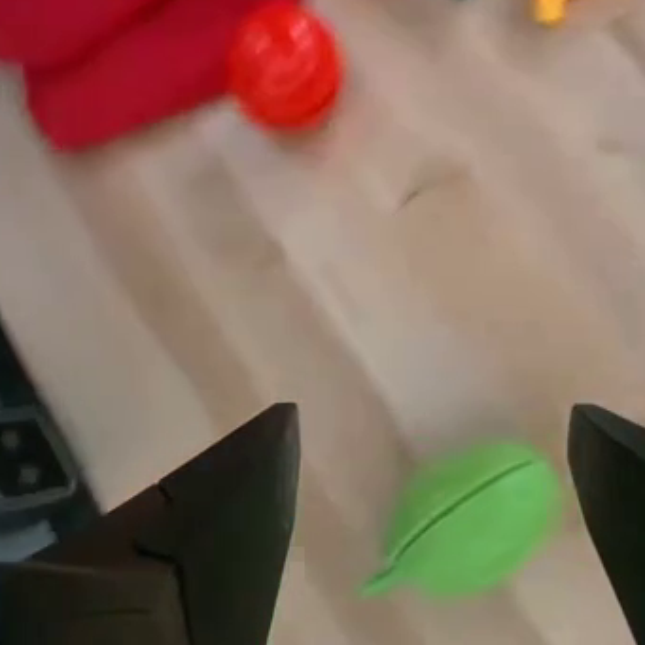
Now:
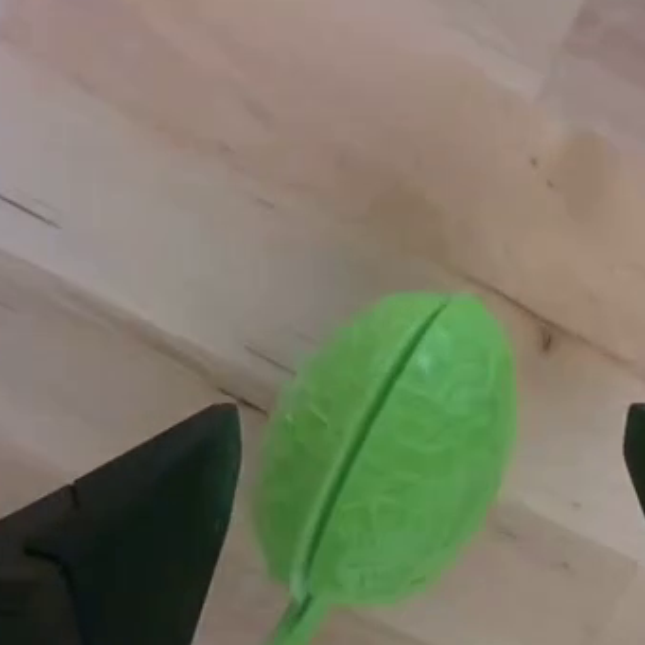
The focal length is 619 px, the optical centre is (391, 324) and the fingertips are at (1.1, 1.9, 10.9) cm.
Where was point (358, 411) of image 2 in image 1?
[460, 492]
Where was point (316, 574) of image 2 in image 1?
[403, 560]
